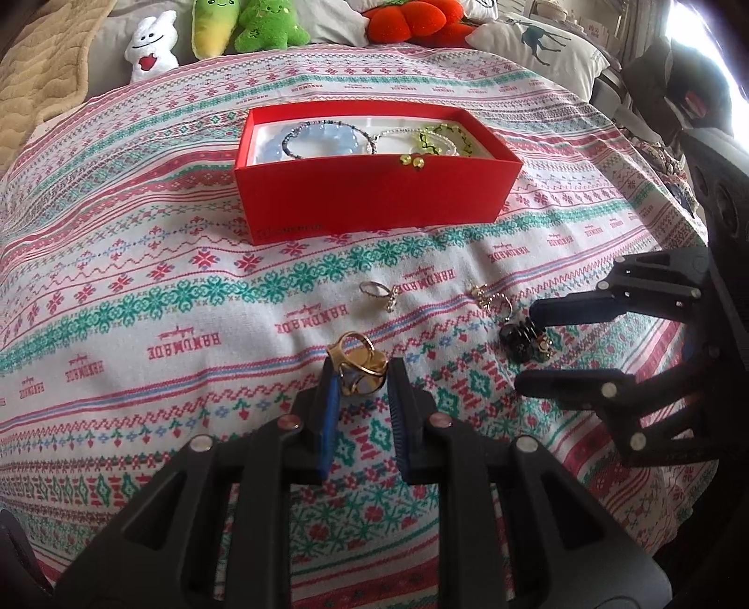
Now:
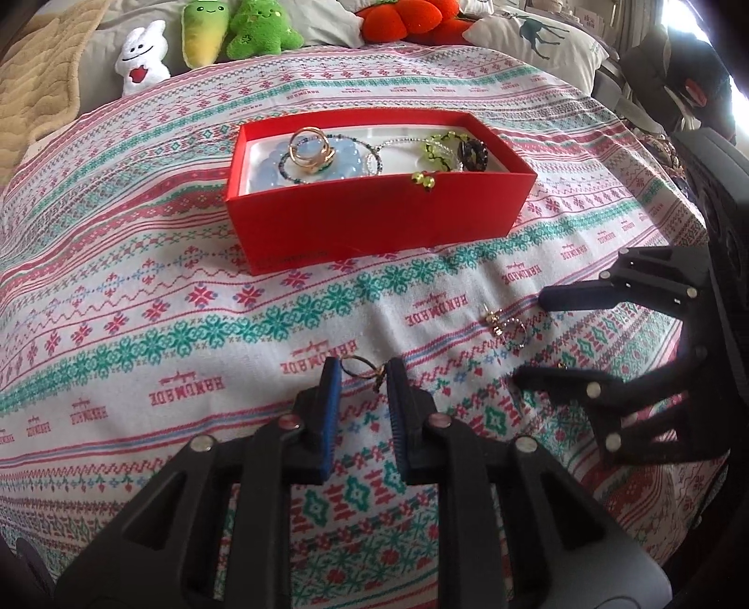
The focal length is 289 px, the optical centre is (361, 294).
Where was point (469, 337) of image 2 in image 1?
[455, 308]
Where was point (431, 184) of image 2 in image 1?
[420, 164]
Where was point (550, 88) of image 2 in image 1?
[547, 92]
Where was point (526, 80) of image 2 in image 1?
[524, 84]
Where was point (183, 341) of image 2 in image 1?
[185, 298]
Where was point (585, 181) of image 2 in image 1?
[576, 180]
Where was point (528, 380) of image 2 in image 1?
moved
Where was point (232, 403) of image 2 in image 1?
[227, 358]
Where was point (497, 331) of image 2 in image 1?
[483, 305]
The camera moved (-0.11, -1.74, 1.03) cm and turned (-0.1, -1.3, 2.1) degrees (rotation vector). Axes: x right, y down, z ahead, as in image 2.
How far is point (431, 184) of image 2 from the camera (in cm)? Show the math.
Match in image 1: (420, 164)
Lens distortion: too large to triangulate
Depth by eye ≈ 12.6 cm
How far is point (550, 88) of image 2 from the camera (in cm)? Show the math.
Match in image 1: (547, 92)
Lens distortion: too large to triangulate
Depth by eye ≈ 32.6 cm
